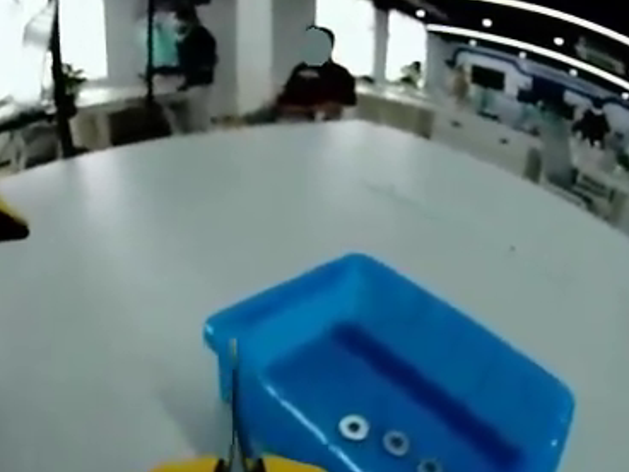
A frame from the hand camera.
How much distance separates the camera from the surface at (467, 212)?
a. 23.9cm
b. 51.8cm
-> b. 51.8cm
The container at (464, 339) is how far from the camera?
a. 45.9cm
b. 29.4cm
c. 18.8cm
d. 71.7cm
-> c. 18.8cm
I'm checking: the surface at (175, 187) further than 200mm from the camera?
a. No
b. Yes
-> b. Yes
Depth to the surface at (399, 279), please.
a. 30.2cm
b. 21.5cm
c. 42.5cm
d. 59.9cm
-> b. 21.5cm
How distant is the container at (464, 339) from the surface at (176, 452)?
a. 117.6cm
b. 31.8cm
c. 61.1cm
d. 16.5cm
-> d. 16.5cm
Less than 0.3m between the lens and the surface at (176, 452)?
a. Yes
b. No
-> a. Yes
